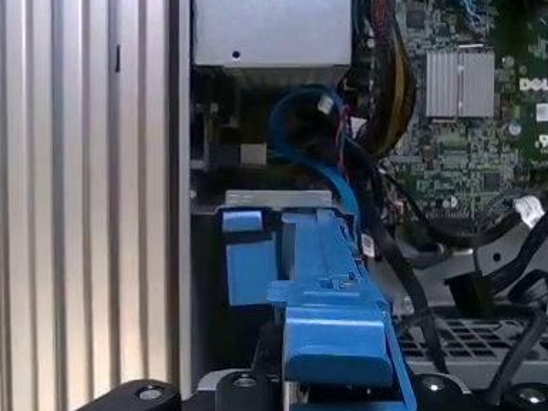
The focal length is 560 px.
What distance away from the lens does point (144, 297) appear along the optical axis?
0.400 m

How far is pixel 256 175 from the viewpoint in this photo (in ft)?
0.937

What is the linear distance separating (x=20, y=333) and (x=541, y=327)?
1.131ft

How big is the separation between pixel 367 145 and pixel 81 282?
8.88 inches

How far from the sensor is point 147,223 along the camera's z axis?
1.294 ft

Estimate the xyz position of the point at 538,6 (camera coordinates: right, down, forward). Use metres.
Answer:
(0.145, -0.109, 0.299)

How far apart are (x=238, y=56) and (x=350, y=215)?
0.097 meters

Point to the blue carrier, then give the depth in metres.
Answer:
[335,310], 0.123 metres

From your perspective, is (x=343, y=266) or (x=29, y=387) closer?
(x=343, y=266)

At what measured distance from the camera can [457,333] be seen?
1.129 ft

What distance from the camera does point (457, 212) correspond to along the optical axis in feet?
1.210

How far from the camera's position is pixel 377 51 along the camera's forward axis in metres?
0.286

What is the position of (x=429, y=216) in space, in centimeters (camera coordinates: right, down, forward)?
(10.2, 0.7, 36.9)

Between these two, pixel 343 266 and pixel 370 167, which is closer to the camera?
pixel 343 266

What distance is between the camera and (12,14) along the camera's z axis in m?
0.382

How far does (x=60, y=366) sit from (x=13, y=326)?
0.143ft

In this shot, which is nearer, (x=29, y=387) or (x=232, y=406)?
(x=232, y=406)

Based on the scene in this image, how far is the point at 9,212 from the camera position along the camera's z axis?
39.4cm
